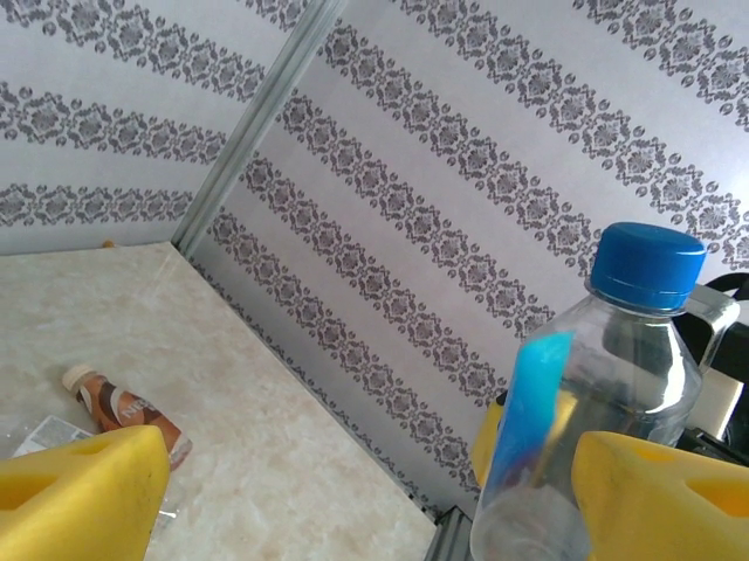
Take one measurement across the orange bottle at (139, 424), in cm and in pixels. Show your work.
Real size ≈ 17.0 cm
Edge pixels: (62, 378), (187, 453)
Apparent size = √((187 - 62)² + (453 - 378)²) = 146 px
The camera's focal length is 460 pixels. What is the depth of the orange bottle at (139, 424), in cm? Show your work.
Distance from the camera = focal length · real size / apparent size = 460 · 17.0 / 146 = 53.6 cm
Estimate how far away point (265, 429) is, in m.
0.678
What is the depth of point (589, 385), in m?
0.156
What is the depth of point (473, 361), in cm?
76.3
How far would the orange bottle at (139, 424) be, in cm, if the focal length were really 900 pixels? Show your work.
Distance from the camera = focal length · real size / apparent size = 900 · 17.0 / 146 = 104.8 cm
